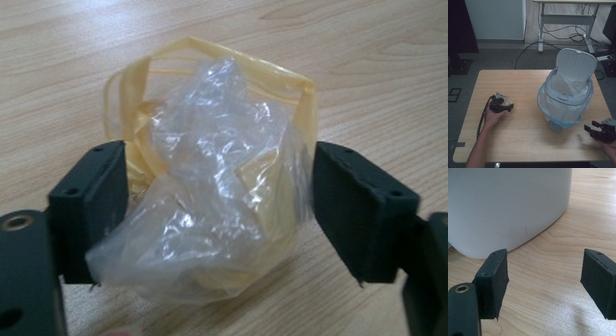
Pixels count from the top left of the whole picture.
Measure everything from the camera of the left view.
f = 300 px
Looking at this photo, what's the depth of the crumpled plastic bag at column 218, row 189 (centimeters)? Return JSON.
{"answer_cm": 8.7}
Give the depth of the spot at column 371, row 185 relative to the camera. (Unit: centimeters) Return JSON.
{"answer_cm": 7.7}
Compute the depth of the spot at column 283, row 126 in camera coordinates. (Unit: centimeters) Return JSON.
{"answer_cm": 10.5}
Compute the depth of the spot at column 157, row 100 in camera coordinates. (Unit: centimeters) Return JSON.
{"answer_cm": 12.2}
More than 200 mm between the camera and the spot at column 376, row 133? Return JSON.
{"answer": false}
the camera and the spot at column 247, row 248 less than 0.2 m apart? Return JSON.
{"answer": true}
